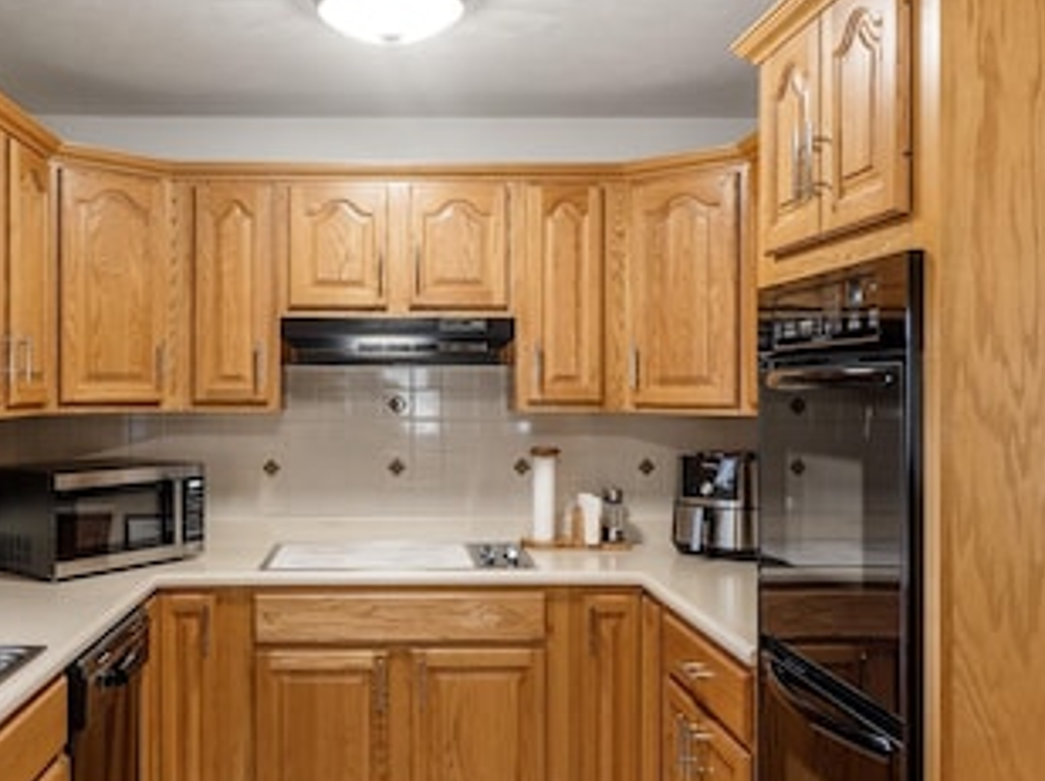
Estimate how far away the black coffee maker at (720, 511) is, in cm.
346.1
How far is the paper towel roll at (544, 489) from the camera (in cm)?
369.7
